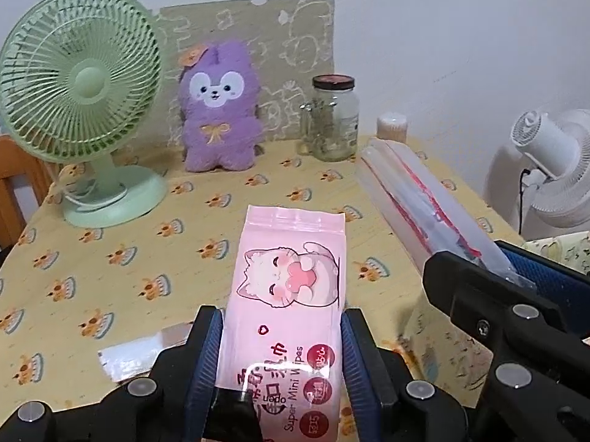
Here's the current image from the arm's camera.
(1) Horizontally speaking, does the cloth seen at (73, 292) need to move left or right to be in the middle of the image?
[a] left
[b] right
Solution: [b] right
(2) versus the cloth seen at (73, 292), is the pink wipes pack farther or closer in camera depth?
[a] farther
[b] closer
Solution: [b] closer
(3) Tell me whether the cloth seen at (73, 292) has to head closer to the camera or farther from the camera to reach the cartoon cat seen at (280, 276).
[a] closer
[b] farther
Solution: [a] closer
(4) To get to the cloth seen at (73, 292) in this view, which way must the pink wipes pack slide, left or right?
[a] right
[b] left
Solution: [b] left
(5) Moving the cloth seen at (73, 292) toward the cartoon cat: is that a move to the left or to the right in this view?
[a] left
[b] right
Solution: [b] right
